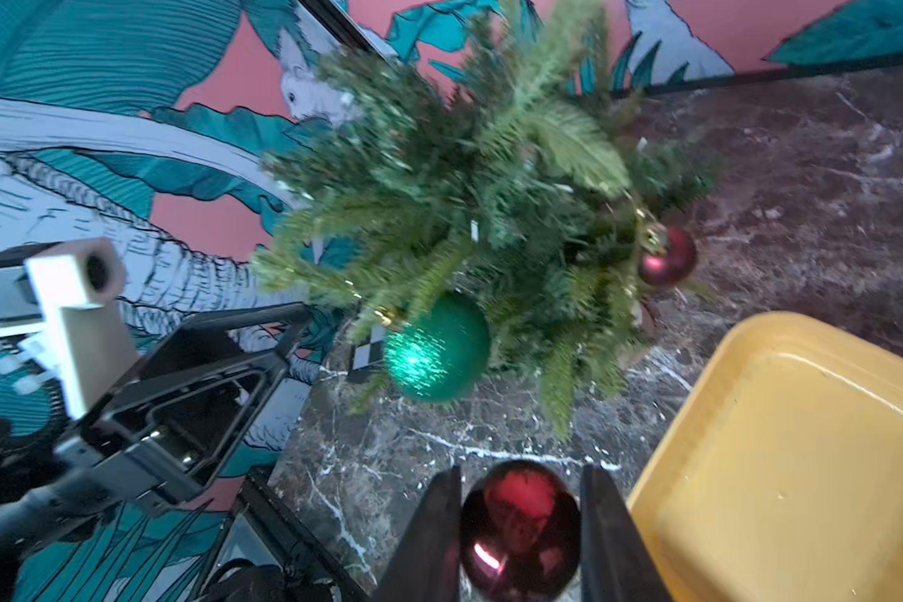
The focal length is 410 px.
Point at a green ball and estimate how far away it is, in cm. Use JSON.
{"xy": [435, 358], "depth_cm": 20.1}
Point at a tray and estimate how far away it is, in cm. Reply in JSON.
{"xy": [804, 496], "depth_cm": 34.0}
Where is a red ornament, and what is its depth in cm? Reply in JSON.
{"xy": [521, 517], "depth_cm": 8.7}
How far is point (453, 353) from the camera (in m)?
0.20
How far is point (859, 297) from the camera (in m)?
0.38
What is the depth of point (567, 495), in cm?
9.3
